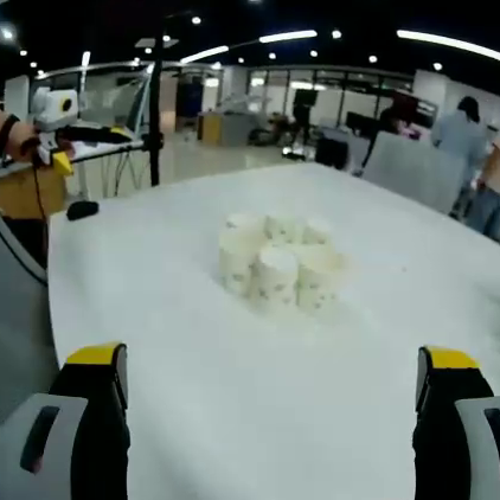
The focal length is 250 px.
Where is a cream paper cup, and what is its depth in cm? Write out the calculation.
Location: (276, 267)
Endpoints: (272, 312), (277, 247)
Size in pixels = sqrt((277 - 272)^2 + (312 - 247)^2) = 65 px
Physical size ≈ 9.0 cm
Distance = focal length * physical size / size in pixels = 250 * 9.0 / 65 = 34.6 cm
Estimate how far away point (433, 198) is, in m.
0.928
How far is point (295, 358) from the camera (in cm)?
28.9
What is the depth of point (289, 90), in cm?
514.4
